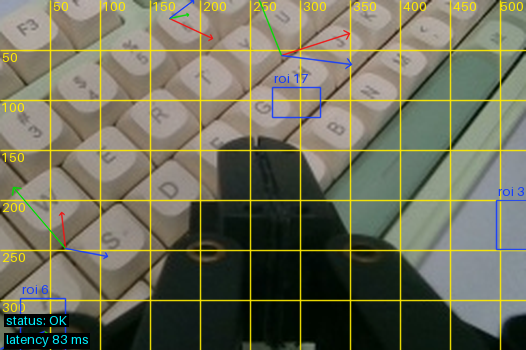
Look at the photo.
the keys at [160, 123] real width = 17mm
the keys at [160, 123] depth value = 130mm
